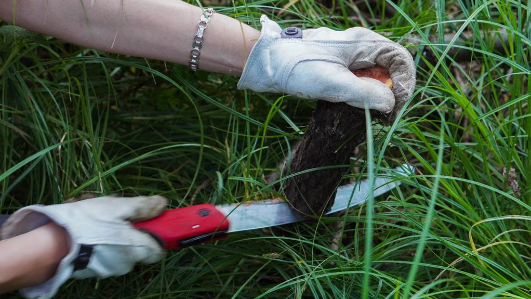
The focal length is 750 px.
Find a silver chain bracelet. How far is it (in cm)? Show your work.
Location: (199, 38)
Edges: (193, 70), (208, 8)
Span in the image = sqrt((208 - 193)**2 + (70 - 8)**2) = 64 px
True span ~ 6.9 cm
Depth = focal length * true span / span in the image = 750 * 6.9 / 64 = 80.9 cm
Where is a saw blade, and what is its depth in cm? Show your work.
Location: (289, 215)
Edges: (229, 222), (412, 172)
Span in the image = sqrt((412 - 229)**2 + (222 - 172)**2) = 190 px
True span ~ 21.0 cm
Depth = focal length * true span / span in the image = 750 * 21.0 / 190 = 82.9 cm
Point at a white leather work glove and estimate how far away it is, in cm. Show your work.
Location: (330, 66)
Edges: (249, 57), (415, 76)
Span in the image = sqrt((415 - 249)**2 + (76 - 57)**2) = 167 px
True span ~ 17.2 cm
Depth = focal length * true span / span in the image = 750 * 17.2 / 167 = 77.2 cm
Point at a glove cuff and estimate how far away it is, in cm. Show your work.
Location: (34, 222)
Edges: (26, 206), (56, 291)
Span in the image = sqrt((56 - 26)**2 + (291 - 206)**2) = 90 px
True span ~ 8.8 cm
Depth = focal length * true span / span in the image = 750 * 8.8 / 90 = 73.3 cm
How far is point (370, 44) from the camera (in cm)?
78.0
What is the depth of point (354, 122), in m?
0.758
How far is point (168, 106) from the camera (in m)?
0.986
